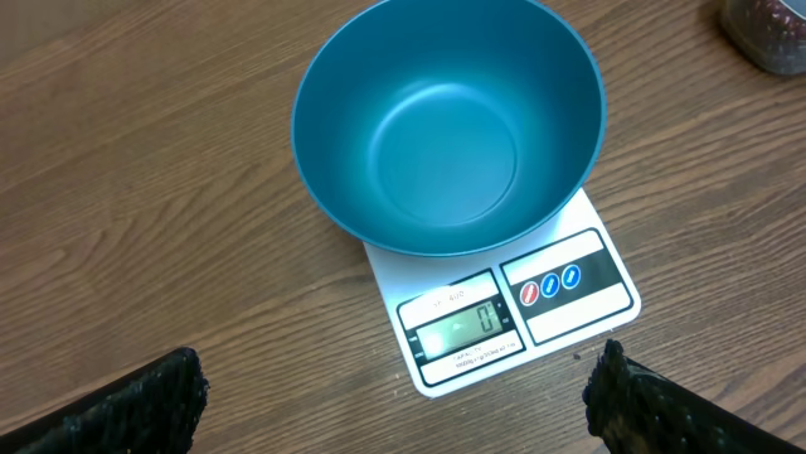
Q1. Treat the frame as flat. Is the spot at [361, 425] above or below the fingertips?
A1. below

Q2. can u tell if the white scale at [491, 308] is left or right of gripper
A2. right

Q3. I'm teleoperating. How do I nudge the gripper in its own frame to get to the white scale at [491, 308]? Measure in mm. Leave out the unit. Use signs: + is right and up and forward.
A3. [+57, -91, +144]

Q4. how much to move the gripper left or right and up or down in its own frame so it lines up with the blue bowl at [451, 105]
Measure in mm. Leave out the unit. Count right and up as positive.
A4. [+34, +22]

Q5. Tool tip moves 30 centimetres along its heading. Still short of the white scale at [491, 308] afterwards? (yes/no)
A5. no

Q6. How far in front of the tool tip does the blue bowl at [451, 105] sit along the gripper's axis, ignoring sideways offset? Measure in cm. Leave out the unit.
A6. 22.9

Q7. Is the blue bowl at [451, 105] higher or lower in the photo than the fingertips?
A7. higher

